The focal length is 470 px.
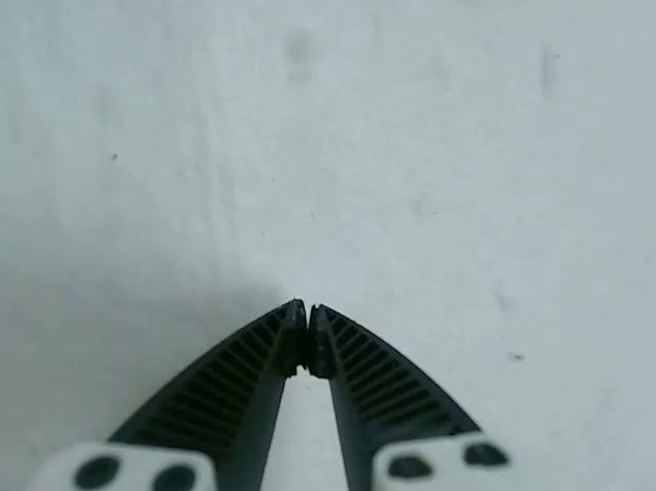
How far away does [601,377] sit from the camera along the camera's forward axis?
231 mm

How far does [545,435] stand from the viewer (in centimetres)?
22.2

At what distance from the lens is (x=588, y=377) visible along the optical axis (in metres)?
0.228

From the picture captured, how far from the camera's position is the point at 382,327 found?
18.7cm

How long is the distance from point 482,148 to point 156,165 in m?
0.127

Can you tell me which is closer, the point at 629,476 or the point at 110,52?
the point at 110,52

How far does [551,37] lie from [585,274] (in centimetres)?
10.5

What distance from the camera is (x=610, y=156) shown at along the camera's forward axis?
0.721 feet

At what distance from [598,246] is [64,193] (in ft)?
0.715

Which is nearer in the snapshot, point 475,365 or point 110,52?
point 110,52

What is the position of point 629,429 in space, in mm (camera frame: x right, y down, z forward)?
(153, 93, 242)

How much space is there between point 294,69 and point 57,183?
84mm

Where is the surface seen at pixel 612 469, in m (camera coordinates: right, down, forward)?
(0.144, 0.113, 0.241)

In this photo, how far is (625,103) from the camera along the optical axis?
22.0 cm

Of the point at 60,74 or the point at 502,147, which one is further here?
the point at 502,147

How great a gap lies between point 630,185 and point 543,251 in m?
0.059

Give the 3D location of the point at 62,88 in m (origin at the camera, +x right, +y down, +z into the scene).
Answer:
(-0.079, -0.047, 0.140)

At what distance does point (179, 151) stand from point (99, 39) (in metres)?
0.039

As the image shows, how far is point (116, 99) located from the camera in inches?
5.72

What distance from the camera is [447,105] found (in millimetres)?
185

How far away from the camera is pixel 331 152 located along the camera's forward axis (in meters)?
0.173
